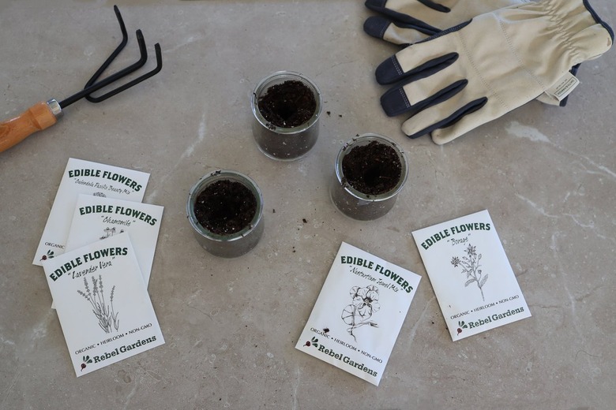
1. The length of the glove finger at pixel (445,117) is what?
8.7 cm or so.
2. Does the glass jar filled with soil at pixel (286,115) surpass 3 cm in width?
Yes.
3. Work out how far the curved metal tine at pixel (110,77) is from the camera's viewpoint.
It's about 72.5 cm away.
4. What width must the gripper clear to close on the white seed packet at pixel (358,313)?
Best guess: 8.0 cm.
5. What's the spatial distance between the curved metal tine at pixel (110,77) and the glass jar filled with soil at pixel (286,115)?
About 17.8 cm.
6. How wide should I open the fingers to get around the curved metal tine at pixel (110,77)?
0.7 cm or so.
